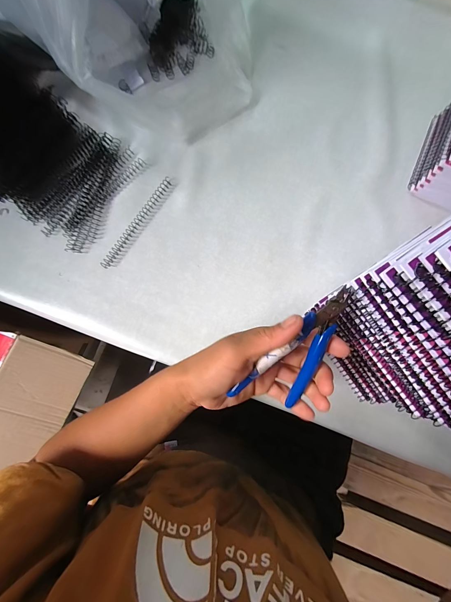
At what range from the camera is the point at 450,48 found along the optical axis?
1.314ft

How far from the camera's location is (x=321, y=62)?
16.32 inches

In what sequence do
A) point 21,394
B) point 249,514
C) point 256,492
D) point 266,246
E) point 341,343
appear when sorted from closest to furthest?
point 341,343 < point 249,514 < point 256,492 < point 266,246 < point 21,394

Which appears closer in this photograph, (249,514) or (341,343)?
(341,343)

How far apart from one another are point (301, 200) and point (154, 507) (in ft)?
1.306

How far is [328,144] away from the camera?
387 mm

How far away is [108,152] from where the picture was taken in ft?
1.238

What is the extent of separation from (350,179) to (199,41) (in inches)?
12.75

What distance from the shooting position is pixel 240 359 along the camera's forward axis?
188 millimetres

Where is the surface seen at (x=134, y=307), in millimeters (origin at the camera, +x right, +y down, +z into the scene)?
(-123, 9, 350)

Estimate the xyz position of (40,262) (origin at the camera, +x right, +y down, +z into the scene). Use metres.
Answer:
(-0.262, -0.055, 0.364)

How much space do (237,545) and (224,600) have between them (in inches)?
1.44

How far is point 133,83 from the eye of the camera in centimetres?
40.0

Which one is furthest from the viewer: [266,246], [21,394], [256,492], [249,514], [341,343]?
[21,394]

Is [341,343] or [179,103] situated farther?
[179,103]

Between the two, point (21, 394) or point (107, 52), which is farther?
point (21, 394)

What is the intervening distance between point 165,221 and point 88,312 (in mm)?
166

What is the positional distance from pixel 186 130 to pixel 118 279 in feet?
0.785

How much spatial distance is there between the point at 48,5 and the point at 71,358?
1.554 ft

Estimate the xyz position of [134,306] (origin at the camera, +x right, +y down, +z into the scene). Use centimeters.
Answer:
(-12.5, 0.8, 35.1)

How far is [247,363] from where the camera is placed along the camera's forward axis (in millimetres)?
193

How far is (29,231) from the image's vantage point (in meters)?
0.371

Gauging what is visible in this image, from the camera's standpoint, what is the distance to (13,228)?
14.83 inches
